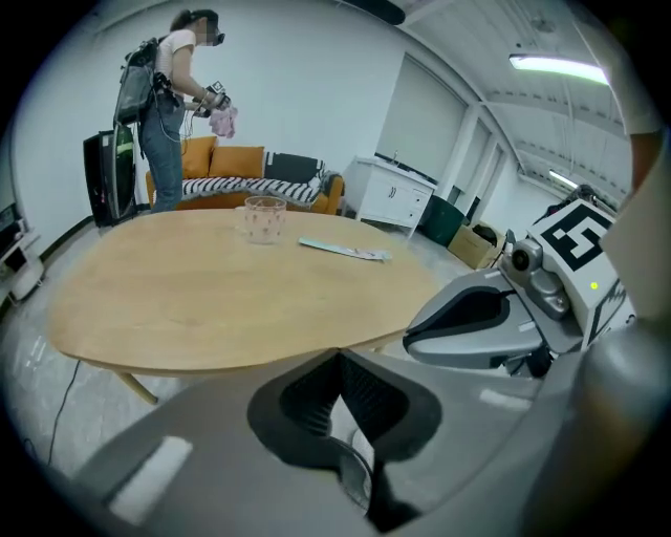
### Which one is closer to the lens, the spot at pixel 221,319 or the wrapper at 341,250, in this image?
The spot at pixel 221,319

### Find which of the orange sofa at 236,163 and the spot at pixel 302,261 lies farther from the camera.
The orange sofa at 236,163

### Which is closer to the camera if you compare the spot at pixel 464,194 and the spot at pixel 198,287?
The spot at pixel 198,287

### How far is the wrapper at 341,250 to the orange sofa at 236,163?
Roughly 156.5 cm

